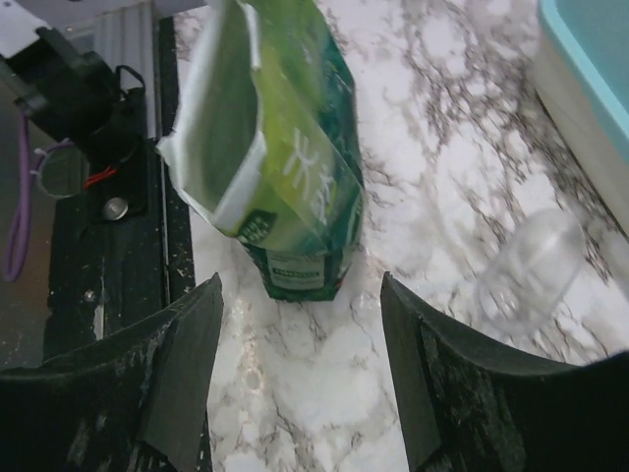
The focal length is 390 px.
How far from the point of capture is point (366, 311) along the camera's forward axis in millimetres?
361

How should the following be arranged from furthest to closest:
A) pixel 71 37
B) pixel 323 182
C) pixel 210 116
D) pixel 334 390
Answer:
pixel 71 37 → pixel 334 390 → pixel 323 182 → pixel 210 116

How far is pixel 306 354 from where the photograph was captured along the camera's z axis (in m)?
0.351

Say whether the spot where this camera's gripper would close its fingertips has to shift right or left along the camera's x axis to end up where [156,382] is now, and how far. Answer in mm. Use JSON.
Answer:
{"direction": "left", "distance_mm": 31}

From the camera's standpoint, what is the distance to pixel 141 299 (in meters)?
0.394

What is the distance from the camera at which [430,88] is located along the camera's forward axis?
466mm

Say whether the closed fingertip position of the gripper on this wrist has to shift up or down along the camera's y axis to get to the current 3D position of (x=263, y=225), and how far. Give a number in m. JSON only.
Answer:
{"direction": "up", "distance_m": 0.026}

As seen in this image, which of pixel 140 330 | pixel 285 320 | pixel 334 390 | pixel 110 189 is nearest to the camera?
pixel 140 330

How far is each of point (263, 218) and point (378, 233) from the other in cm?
22.3

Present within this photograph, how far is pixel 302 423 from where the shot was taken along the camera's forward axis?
1.072 feet

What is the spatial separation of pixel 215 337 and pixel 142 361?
61 millimetres

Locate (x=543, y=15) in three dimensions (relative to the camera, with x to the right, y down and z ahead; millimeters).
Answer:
(215, -212, 363)

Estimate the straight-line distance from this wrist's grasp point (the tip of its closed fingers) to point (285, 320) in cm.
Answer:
22.6

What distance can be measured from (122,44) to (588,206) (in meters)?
0.646

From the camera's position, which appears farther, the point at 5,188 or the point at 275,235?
the point at 5,188

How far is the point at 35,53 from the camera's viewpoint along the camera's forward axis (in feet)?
1.150

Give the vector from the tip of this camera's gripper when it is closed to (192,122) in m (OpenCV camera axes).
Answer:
(-0.050, -0.071, 0.023)

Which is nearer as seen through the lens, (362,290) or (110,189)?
(362,290)

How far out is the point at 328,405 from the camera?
1.083 ft

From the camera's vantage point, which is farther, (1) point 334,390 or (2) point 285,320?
(2) point 285,320

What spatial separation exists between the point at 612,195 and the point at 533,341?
0.507 feet

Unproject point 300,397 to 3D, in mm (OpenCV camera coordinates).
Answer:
(-15, 139, 336)

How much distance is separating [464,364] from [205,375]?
8.6 centimetres

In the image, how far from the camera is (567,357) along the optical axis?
32.3 cm

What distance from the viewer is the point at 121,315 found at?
38.8 centimetres

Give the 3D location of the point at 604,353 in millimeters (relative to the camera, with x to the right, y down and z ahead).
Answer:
(243, 97, 321)

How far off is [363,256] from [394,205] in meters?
0.066
